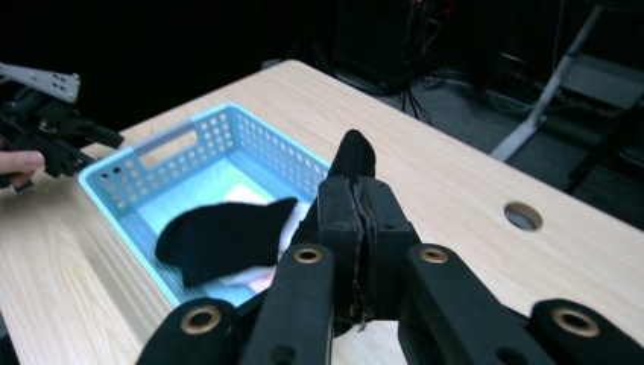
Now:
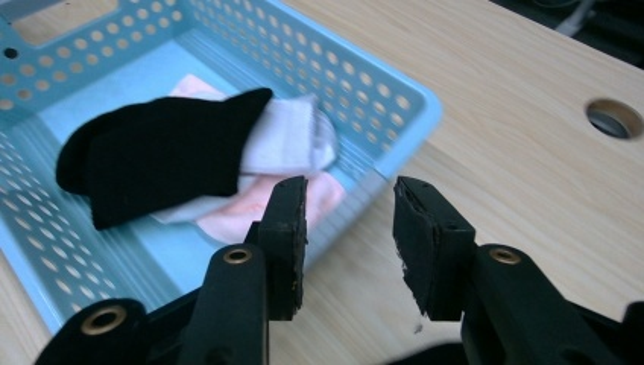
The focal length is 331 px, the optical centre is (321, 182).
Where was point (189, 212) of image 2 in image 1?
[244, 277]
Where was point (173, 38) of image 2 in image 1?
[226, 157]
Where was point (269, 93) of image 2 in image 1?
[295, 200]
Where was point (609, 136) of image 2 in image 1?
[519, 228]
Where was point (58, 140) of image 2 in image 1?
[152, 228]
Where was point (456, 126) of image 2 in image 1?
[418, 221]
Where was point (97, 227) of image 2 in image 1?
[185, 286]
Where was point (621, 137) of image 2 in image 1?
[528, 229]
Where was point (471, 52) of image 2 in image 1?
[428, 169]
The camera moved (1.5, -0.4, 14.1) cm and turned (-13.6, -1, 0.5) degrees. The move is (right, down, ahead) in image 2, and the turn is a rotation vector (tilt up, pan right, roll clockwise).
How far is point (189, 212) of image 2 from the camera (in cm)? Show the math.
Match in image 1: (244, 277)
Lens distortion: small
Corrected for the turn = (244, 277) rotated by (13.6, 1, -0.5) degrees = (253, 196)
Shift in x = 253 - 189 = 64 px
Pixels from centre = 253 - 321 = -68 px
Depth = (focal length * move right - pixels from centre * move ahead) / shift = (331 * 1.5 - (-68) * 14.1) / 64 = (496.5 - (-958.8)) / 64 = 1455.3 / 64 = 22.7 cm
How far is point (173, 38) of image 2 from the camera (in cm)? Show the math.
Match in image 1: (226, 157)
Lens distortion: small
Corrected for the turn = (226, 157) rotated by (13.6, 1, -0.5) degrees = (227, 76)
Shift in x = 227 - 173 = 54 px
Pixels from centre = 227 - 321 = -94 px
Depth = (focal length * move right - pixels from centre * move ahead) / shift = (331 * 1.5 - (-94) * 14.1) / 54 = (496.5 - (-1325.4)) / 54 = 1821.9 / 54 = 33.7 cm
